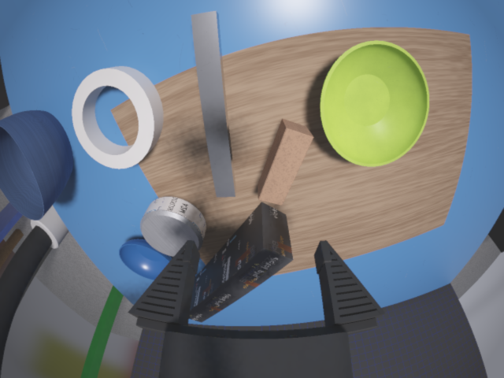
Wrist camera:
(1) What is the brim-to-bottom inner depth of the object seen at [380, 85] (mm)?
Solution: 29 millimeters.
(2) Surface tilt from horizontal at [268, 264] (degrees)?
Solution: 0 deg.
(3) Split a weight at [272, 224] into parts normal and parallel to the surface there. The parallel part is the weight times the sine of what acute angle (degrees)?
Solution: 90 deg.
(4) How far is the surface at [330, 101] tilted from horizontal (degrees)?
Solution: 41 deg.
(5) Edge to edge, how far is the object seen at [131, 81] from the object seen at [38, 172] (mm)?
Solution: 37 millimeters.
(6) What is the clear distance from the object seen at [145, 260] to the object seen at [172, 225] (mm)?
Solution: 9 millimeters.
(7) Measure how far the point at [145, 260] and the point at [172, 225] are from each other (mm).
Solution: 158 millimeters.
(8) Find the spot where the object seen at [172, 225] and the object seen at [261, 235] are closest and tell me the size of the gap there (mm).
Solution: 35 millimeters.
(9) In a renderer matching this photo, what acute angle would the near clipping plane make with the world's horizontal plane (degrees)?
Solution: 34 deg.
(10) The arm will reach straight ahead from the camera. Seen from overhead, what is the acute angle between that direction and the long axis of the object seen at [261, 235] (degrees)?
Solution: 32 deg.
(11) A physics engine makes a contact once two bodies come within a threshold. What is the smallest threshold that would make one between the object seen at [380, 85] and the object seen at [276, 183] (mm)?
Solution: 11 millimeters.
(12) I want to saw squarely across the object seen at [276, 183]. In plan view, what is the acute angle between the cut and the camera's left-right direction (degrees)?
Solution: 16 deg.
